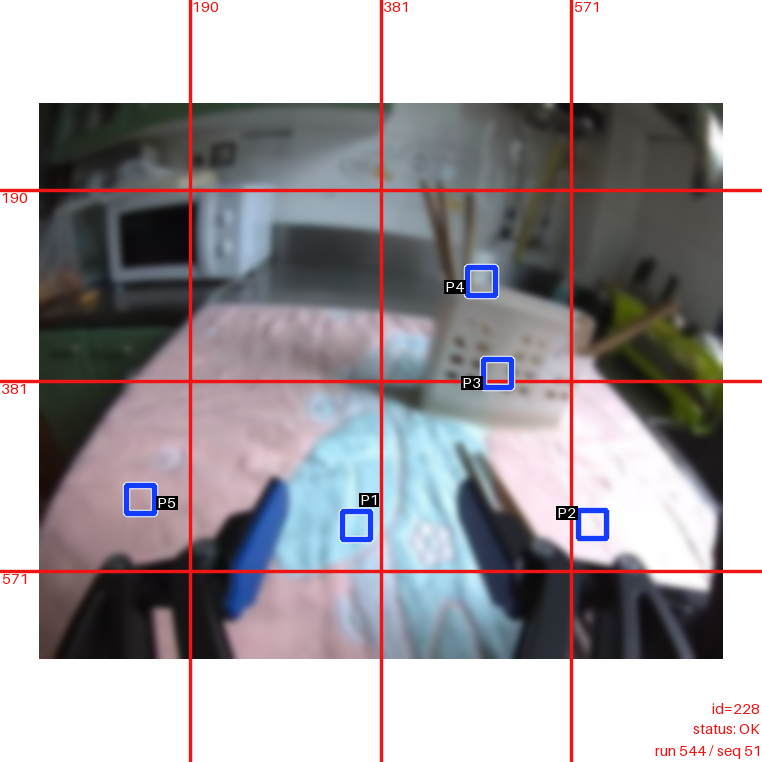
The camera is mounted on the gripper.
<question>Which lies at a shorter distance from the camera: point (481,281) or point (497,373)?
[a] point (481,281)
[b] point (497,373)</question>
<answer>b</answer>
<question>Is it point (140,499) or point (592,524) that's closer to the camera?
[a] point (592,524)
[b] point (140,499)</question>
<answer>b</answer>
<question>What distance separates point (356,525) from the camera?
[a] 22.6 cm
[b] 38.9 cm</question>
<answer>a</answer>
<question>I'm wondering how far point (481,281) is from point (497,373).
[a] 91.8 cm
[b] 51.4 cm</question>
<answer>a</answer>
